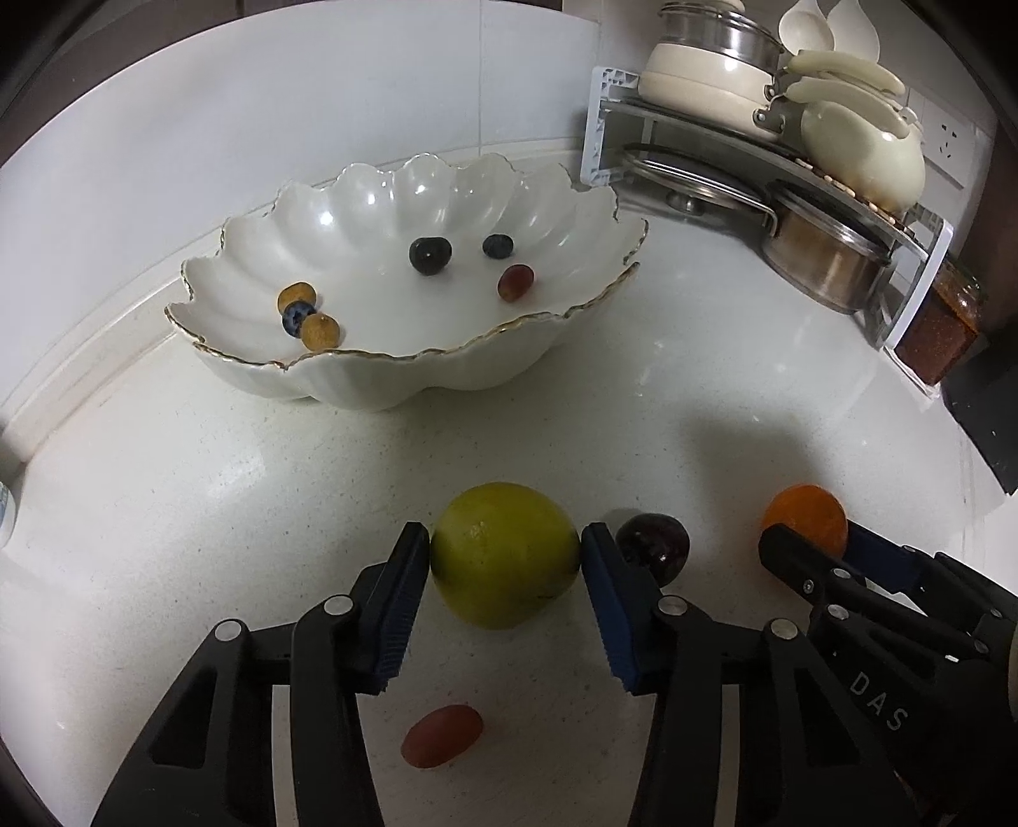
Judging by the image, which way, down or up, should the orange fruit near [807, 509] go to reach the white scalloped bowl near [415, 331]?
up
For grasp planning: is the width of the green fruit near [503, 544] more than 9 centimetres? Return a boolean.
false
What depth direction, closer to the camera or farther from it, takes the orange fruit near [807, 509] to the white scalloped bowl near [415, 331]?
farther
Measured from the green fruit near [503, 544], is the white scalloped bowl near [415, 331] up or down in the camera frame?
up
